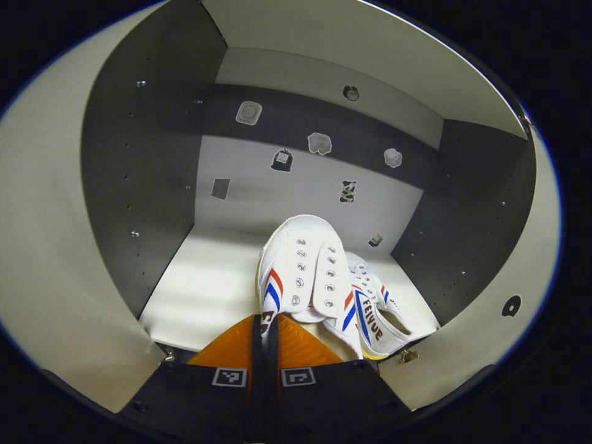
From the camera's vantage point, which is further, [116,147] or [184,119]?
[184,119]

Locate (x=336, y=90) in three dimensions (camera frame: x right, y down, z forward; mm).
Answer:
(87, -272, 282)

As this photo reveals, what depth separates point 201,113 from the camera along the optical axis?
255 mm

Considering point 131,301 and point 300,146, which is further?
point 300,146

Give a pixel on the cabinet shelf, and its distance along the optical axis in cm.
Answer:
[202, 290], 23.0 cm

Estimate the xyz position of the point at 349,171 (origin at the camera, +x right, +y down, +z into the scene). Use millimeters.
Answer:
(110, -114, 374)

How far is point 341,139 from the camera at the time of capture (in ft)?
1.107

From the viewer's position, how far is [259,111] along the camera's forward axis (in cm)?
29.2

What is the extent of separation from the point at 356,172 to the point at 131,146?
0.373m

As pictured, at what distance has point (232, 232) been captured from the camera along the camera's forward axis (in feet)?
1.279

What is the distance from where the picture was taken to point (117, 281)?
0.116 metres

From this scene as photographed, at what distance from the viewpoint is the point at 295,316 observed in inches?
5.15

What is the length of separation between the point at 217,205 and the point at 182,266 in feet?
0.536

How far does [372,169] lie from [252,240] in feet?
0.976

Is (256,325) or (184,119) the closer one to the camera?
(256,325)

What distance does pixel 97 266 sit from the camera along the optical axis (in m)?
0.079

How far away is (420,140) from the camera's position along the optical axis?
347 millimetres

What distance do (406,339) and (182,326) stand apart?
10.58 inches
